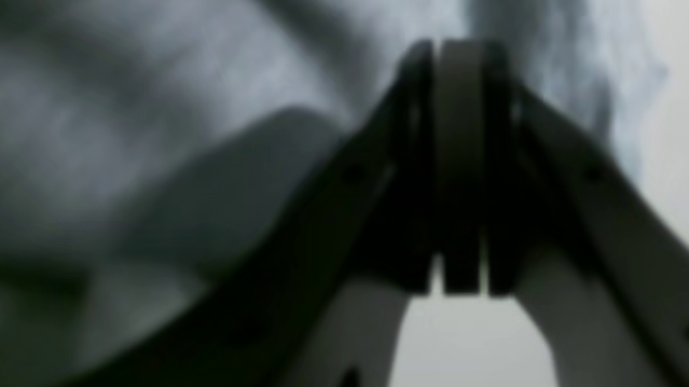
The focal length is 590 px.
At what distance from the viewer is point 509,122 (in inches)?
3.56

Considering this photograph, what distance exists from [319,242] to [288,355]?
0.69 inches

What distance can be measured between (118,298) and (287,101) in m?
0.046

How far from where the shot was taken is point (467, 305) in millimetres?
152

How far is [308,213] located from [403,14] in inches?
2.59

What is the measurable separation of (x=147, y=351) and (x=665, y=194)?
0.532ft

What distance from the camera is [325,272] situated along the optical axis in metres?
0.070

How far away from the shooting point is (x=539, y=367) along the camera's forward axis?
0.165 m

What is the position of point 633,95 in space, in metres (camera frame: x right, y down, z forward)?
(0.084, -0.028, 0.159)

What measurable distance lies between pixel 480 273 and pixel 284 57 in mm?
57

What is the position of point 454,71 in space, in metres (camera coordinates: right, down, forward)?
(0.018, -0.020, 0.095)

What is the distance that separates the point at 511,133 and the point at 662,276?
0.036 metres

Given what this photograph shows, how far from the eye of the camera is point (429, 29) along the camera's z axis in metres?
0.131

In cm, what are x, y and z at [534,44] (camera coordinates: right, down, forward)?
(4.8, -3.8, 14.2)

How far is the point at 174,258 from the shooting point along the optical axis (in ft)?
0.395

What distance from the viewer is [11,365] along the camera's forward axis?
0.376 ft

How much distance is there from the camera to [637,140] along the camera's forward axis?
163mm

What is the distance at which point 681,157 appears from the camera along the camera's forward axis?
0.566 ft
